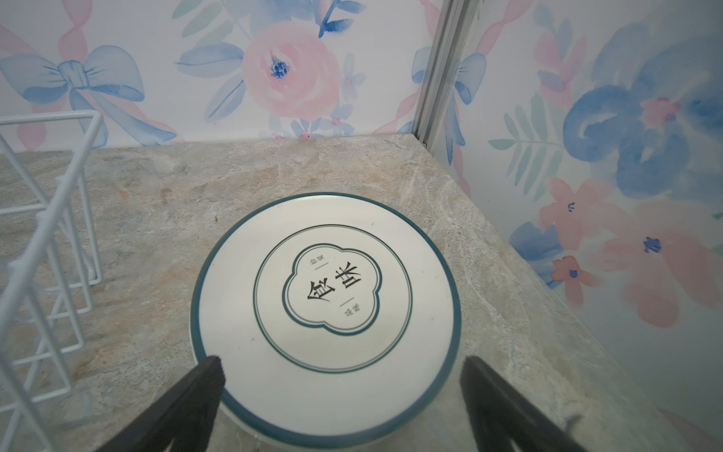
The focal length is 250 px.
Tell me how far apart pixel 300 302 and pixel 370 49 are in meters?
0.371

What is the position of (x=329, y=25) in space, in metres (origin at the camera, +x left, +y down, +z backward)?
(0.017, -0.262, -0.353)

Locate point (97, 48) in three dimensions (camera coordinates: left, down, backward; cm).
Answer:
(29.8, -20.4, -30.9)

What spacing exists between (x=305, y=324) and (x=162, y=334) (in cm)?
10.9

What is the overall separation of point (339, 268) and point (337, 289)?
0.059 feet

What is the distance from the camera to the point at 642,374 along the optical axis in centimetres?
22.6

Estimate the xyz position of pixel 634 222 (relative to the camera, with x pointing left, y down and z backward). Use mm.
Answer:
(-253, -2, -219)

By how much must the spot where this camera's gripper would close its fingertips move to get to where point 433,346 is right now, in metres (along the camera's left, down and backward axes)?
(-0.058, 0.021, -0.064)

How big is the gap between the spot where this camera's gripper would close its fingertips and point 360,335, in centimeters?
7.8

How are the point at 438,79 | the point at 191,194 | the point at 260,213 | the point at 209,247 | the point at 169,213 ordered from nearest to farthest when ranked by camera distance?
the point at 260,213 → the point at 209,247 → the point at 169,213 → the point at 191,194 → the point at 438,79

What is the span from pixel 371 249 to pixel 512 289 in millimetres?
140

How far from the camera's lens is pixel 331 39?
0.365m

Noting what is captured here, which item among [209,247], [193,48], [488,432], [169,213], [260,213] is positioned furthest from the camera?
[193,48]

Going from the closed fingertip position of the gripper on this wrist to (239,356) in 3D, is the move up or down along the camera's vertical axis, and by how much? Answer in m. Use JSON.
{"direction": "down", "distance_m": 0.022}

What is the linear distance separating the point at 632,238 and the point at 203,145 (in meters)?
0.491

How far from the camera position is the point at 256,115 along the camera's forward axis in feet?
1.323

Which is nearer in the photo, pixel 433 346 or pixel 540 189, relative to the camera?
pixel 433 346

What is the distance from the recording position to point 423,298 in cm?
18.5

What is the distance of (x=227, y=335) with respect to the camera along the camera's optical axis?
15.8 centimetres

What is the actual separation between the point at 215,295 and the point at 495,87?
398 mm

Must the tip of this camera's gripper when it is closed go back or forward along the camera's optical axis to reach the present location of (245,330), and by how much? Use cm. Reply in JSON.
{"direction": "forward", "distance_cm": 7.0}

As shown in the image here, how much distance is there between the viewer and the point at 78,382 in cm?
16.2

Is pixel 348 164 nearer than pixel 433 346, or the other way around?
pixel 433 346

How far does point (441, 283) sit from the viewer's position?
18.8 centimetres

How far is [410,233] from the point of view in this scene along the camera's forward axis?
221 mm

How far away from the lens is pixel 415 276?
7.85 inches
